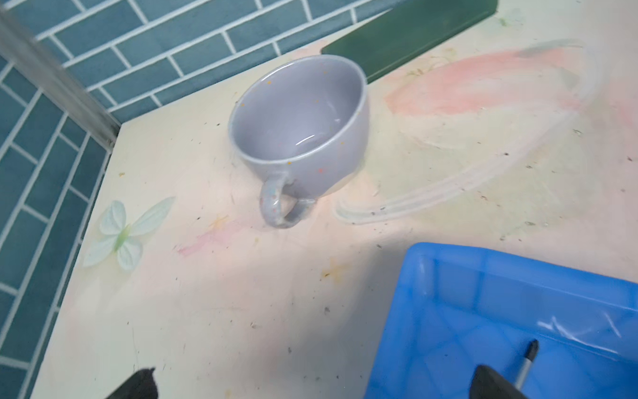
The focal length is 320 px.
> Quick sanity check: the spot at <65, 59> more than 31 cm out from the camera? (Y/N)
Y
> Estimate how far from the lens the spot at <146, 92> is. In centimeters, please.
47.7 cm
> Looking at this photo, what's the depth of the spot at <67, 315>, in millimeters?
311 mm
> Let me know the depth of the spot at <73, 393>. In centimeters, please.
26.2 cm
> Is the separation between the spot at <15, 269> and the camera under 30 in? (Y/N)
Y
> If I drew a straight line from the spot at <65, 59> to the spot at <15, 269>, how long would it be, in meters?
0.270 m
